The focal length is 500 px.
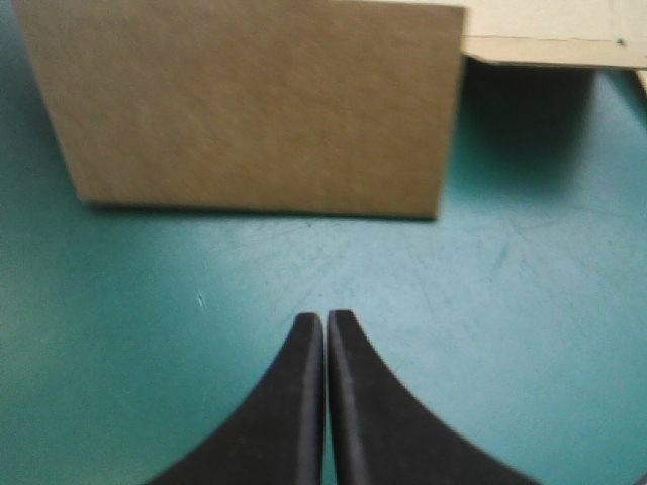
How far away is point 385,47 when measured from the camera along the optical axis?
208 mm

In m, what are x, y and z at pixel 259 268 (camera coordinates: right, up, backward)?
(-0.030, -0.025, -0.249)

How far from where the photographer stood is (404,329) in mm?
235

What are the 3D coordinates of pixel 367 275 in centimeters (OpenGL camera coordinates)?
(2.4, -2.8, -24.5)

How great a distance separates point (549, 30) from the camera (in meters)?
0.294

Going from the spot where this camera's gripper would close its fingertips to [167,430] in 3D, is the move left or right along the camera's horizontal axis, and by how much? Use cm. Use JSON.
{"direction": "left", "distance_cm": 6.9}

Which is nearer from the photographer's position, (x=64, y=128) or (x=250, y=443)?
(x=250, y=443)

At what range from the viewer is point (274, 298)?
24.3 cm

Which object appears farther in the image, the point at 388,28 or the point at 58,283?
the point at 58,283

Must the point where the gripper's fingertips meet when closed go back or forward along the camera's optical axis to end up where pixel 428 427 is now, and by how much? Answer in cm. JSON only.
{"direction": "back", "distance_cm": 5.0}

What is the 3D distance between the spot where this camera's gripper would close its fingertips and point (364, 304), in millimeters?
122

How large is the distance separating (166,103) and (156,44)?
1.01 inches

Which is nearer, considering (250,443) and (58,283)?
(250,443)

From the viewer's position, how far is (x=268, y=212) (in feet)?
0.851

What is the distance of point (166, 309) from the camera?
0.243m

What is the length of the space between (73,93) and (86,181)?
4.6cm

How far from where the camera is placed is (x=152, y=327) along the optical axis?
24.0cm

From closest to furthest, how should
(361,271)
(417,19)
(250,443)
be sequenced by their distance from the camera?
1. (250,443)
2. (417,19)
3. (361,271)

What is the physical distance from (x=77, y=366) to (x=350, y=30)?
0.639 feet

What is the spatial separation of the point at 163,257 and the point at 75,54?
10.1cm

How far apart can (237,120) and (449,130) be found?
96 millimetres

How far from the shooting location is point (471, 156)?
0.874 feet

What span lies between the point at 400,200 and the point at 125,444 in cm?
16.8

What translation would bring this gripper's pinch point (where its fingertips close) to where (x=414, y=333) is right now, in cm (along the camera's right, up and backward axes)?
(4.3, -2.3, -11.4)

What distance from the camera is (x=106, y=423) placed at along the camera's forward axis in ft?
0.741

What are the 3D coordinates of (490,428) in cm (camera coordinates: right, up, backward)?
(7.4, -9.2, -21.9)

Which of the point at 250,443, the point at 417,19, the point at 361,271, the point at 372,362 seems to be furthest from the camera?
the point at 361,271
